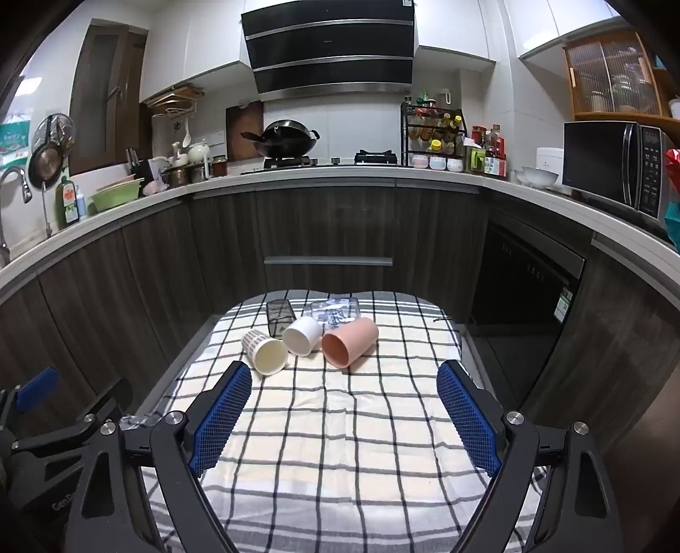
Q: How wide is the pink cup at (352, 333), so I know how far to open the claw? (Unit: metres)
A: 0.066 metres
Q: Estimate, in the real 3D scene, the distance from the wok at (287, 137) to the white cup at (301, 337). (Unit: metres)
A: 0.997 metres
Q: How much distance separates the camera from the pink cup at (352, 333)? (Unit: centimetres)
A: 48.7 centimetres
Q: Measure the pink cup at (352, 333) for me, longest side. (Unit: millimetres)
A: 119 millimetres
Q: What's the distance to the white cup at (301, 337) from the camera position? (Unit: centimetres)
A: 50.0 centimetres
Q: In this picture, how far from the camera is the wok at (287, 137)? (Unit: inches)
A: 41.3 inches
